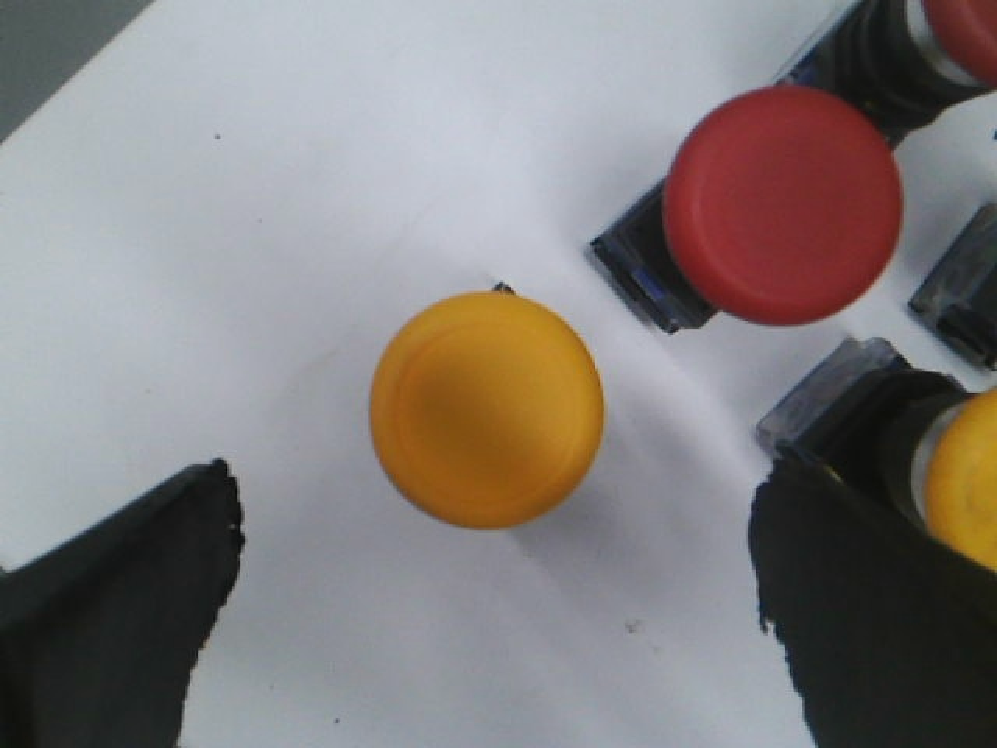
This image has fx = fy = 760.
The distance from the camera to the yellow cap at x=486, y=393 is 12.1cm.
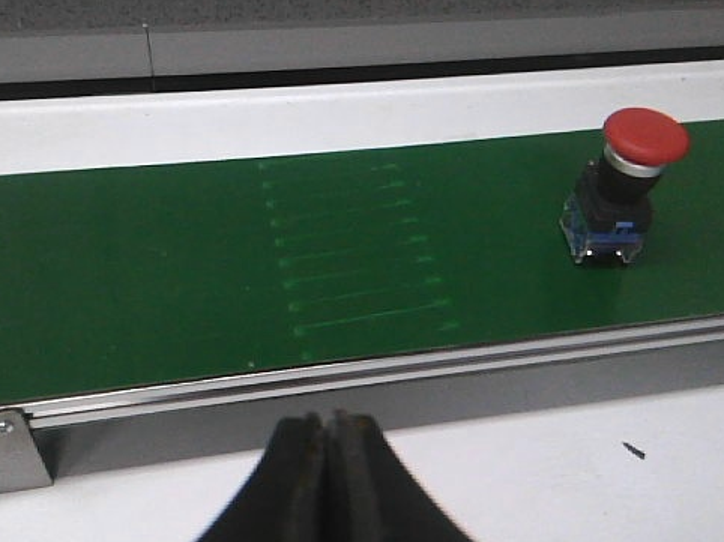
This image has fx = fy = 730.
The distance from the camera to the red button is 32.9cm.
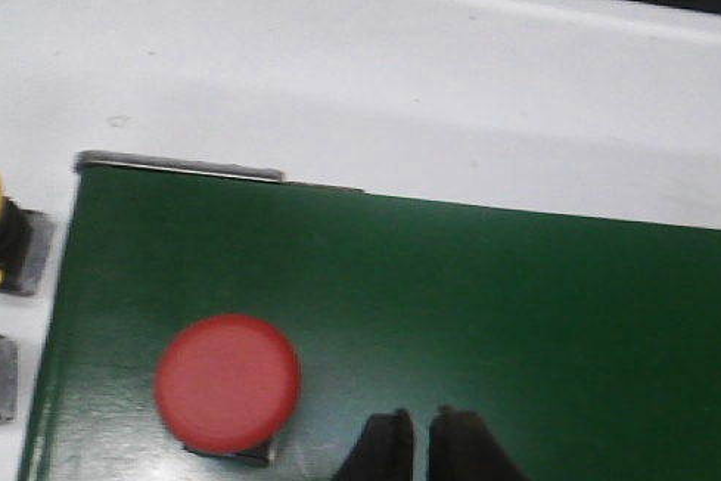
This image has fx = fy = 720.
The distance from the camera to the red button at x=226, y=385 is 20.8cm.
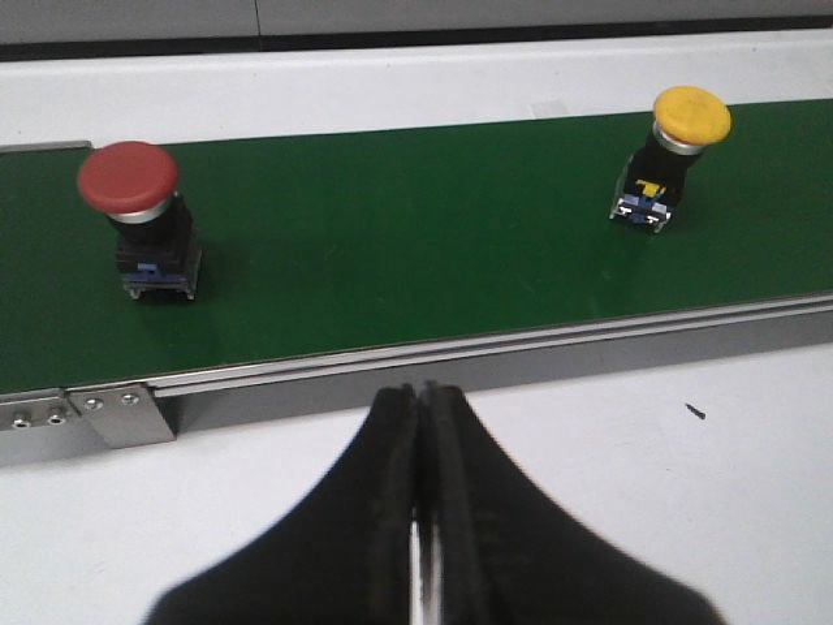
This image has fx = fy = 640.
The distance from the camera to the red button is 26.4cm.
